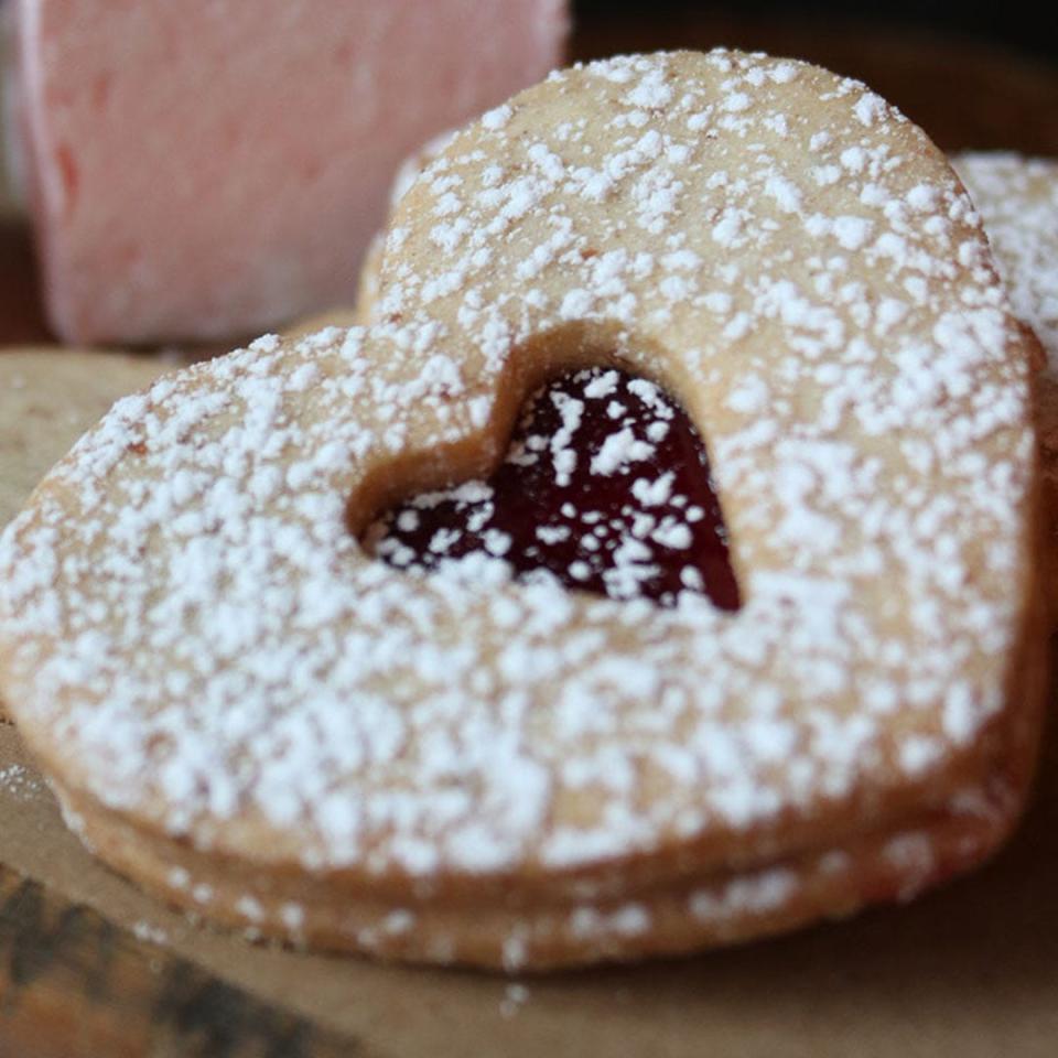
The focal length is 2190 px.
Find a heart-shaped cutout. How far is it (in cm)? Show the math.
Location: (583, 500)
Edge pixels: (371, 527), (712, 490)
Size in the image = √((712 - 371)² + (527 - 490)²) = 343 px
Physical size ≈ 2.2 cm
Distance from the camera = focal length × physical size / size in the image = 2190 × 2.2 / 343 = 14.0 cm
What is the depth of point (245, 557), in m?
0.136
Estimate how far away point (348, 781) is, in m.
0.126
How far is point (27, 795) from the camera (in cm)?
14.4
